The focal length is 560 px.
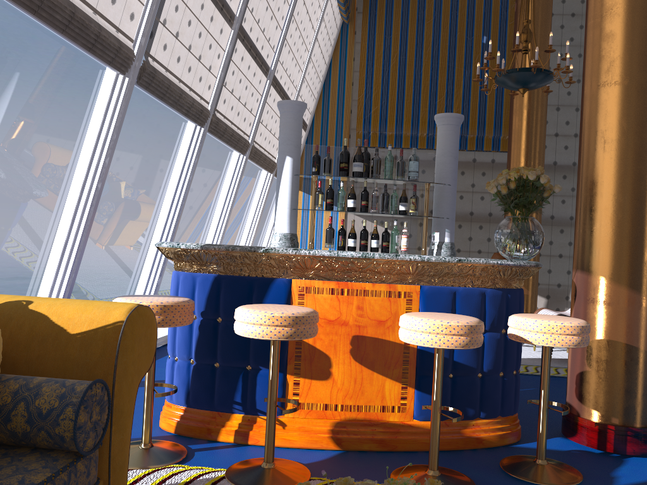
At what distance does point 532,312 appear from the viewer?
764 cm

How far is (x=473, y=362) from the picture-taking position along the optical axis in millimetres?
3124

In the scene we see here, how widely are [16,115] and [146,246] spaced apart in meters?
7.40

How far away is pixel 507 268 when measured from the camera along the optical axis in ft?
10.3

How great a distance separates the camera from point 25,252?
21.9m

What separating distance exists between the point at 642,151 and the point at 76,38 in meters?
3.24

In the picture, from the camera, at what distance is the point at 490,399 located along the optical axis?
317 cm

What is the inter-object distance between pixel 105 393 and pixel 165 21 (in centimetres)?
315

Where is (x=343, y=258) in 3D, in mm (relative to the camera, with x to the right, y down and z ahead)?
(41, 54, 2956)

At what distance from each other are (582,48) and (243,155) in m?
6.21

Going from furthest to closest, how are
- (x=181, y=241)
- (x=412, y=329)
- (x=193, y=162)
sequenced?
(x=181, y=241) → (x=193, y=162) → (x=412, y=329)

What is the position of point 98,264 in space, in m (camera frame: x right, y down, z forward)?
(-10.17, 0.71, 24.02)

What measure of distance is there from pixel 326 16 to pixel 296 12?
5.66 ft

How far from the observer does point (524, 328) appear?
2.74 metres

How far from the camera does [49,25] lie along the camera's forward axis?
290 cm

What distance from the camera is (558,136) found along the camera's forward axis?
9.33 metres

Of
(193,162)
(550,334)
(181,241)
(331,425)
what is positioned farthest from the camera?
(181,241)

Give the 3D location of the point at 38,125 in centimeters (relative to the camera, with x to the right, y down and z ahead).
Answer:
(-1173, -487, 2215)

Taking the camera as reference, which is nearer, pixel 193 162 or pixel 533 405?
pixel 533 405

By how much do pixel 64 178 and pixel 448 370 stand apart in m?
23.1

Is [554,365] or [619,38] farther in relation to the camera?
[554,365]

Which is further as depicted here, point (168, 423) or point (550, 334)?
point (168, 423)

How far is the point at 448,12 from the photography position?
939cm
